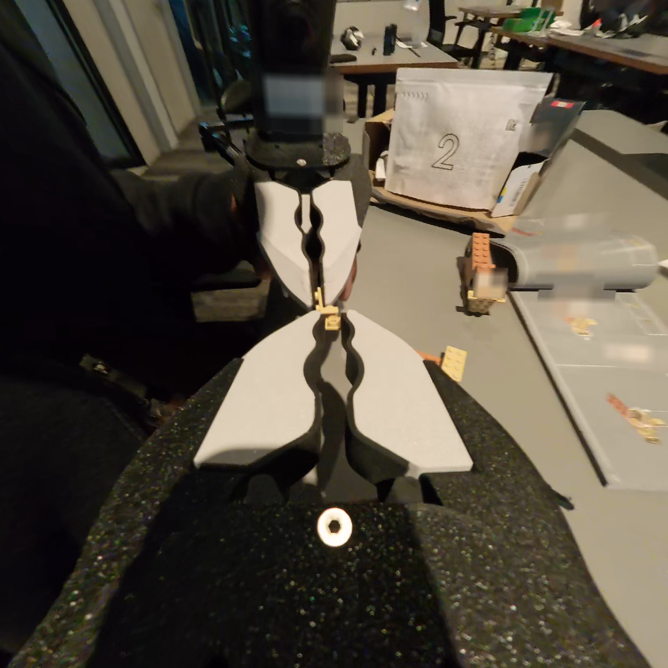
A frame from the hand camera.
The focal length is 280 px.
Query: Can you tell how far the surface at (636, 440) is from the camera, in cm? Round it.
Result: Roughly 20 cm.
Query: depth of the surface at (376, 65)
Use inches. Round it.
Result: Depth: 56 in.
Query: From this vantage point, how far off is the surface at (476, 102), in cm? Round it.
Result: Somewhere near 33 cm.
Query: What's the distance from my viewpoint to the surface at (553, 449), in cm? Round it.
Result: It's about 20 cm away.
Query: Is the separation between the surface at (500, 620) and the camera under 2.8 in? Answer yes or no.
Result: yes
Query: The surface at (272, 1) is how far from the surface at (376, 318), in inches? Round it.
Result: That's roughly 9 in.
